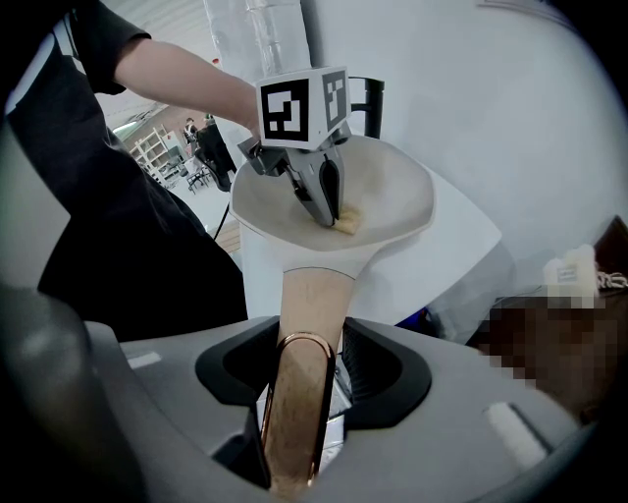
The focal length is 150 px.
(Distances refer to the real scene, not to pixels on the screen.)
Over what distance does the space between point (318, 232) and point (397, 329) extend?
0.167 metres

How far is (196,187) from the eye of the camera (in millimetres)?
2643

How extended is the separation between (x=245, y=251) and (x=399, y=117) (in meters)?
0.488

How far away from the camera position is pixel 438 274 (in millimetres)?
138

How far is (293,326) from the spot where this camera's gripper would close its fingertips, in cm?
1.8

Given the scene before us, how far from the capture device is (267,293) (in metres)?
0.152

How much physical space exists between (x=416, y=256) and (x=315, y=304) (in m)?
0.132

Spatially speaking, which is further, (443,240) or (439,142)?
(439,142)

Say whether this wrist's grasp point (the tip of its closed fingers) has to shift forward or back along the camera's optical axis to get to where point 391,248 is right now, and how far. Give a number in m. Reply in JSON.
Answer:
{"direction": "forward", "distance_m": 0.056}

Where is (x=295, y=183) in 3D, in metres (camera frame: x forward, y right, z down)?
(0.168, -0.023, -0.074)

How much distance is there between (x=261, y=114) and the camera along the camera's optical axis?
0.332 feet

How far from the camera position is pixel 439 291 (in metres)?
0.128

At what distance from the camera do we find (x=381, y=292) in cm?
13.9

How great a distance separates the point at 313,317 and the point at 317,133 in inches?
5.47

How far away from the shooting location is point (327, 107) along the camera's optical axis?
9.8 cm

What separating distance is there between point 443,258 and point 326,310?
0.514 ft

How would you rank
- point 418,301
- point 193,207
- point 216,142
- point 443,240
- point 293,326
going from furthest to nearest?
point 193,207 → point 216,142 → point 443,240 → point 418,301 → point 293,326

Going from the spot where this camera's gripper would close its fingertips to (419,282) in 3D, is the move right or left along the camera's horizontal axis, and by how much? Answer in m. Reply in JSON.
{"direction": "right", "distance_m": 0.118}

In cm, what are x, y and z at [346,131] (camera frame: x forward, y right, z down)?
(14.1, 3.5, -12.8)

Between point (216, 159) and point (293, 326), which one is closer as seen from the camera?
point (293, 326)

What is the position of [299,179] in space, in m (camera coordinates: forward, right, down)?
(0.155, -0.017, -0.073)

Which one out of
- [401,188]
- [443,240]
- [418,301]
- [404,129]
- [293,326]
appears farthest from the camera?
[404,129]

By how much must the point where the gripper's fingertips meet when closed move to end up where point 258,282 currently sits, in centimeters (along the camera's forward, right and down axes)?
(5.3, -5.7, -1.1)

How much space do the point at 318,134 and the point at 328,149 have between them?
7.2 centimetres

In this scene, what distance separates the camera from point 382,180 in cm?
22.0

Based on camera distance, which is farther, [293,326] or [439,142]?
[439,142]

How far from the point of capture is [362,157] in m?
0.227
